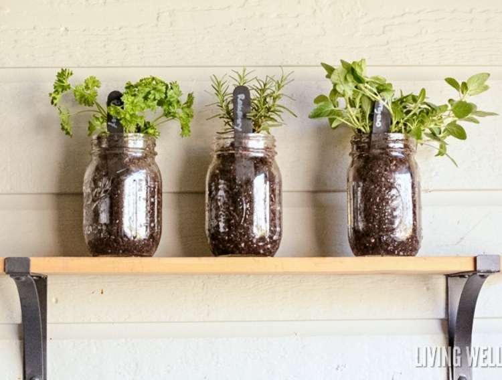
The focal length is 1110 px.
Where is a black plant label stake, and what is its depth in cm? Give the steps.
Pixel: (242, 132)
Endpoints: (241, 85), (243, 182)
Span in the image = sqrt((243 - 241)^2 + (182 - 85)^2) = 97 px
Real span ≈ 10.3 cm
Depth = focal length * real span / span in the image = 1110 * 10.3 / 97 = 117.9 cm
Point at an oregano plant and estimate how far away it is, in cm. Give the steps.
Pixel: (400, 106)
Endpoints: (318, 96), (495, 114)
Span in the image = sqrt((495 - 318)^2 + (114 - 96)^2) = 178 px
Real span ≈ 19.2 cm
Depth = focal length * real span / span in the image = 1110 * 19.2 / 178 = 119.7 cm
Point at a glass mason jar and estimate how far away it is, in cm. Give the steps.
Pixel: (122, 196)
Endpoints: (122, 255), (124, 134)
Span in the image = sqrt((124 - 122)^2 + (255 - 134)^2) = 121 px
Real span ≈ 12.7 cm
Depth = focal length * real span / span in the image = 1110 * 12.7 / 121 = 116.5 cm
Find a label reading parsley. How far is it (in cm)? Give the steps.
Pixel: (111, 119)
Endpoints: (114, 91), (114, 132)
Span in the image = 132 - 91 = 41 px
Real span ≈ 4.4 cm
Depth = focal length * real span / span in the image = 1110 * 4.4 / 41 = 119.1 cm
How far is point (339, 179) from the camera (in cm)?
126.5
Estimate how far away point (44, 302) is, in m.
1.229
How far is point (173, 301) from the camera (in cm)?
124.4
